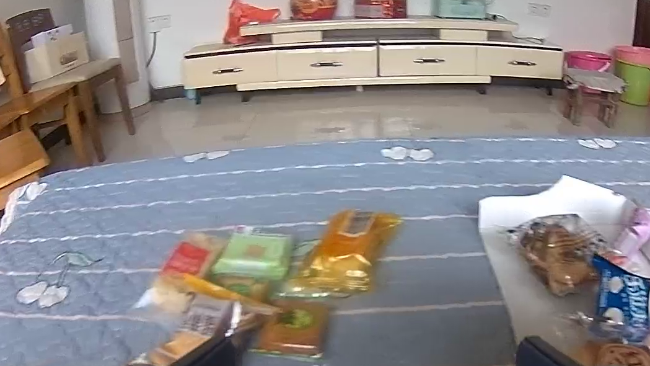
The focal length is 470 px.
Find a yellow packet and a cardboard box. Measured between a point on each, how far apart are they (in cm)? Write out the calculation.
Yellow packet: pixel (340, 264), depth ≈ 34.4 cm
Cardboard box: pixel (61, 54), depth ≈ 170.9 cm
Gap across the image ≈ 171.4 cm
Depth gap = 170.9 − 34.4 = 136.5 cm
Distance = √(gap across the image² + depth gap²) = √(171.4² + 136.5²) = 219.1 cm
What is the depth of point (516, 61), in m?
2.527
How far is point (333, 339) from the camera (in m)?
0.319
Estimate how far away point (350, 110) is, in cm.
239.1
